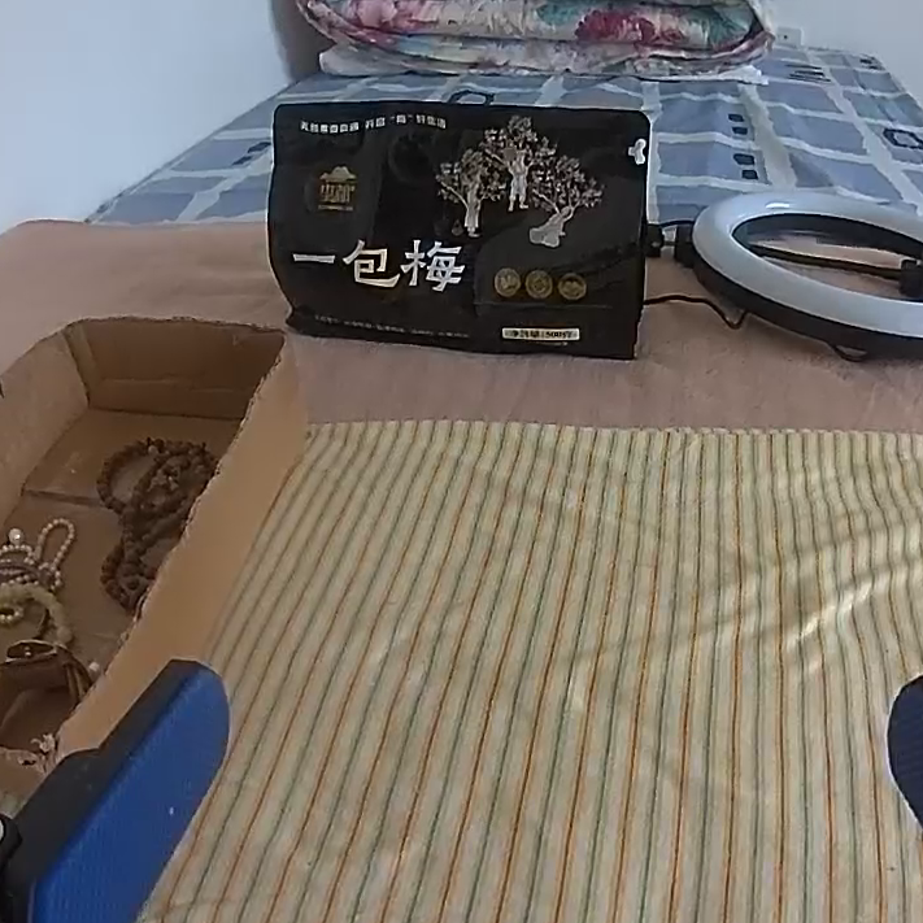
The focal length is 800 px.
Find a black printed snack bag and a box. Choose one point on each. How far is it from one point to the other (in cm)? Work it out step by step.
Black printed snack bag: pixel (483, 226), depth ≈ 46.6 cm
Box: pixel (22, 461), depth ≈ 38.5 cm
Offset in the image plane ≈ 29.6 cm
Depth offset = 46.6 - 38.5 = 8.1 cm
Straight-line distance = √(offset in the image plane² + depth offset²) = √(29.6² + 8.1²) = 30.7 cm
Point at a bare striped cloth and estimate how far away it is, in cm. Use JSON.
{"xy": [556, 895], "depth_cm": 23.9}
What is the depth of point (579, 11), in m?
1.06
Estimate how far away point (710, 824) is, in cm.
25.7
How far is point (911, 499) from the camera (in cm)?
38.4
